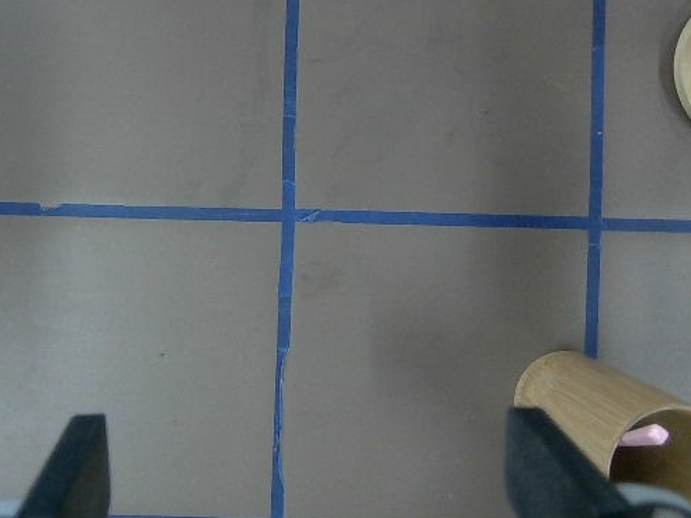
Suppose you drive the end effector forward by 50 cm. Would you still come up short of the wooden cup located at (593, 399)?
nope
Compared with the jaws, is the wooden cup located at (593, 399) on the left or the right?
right
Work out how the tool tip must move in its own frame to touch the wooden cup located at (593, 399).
right: 20.5 cm, down: 10.1 cm and forward: 24.7 cm
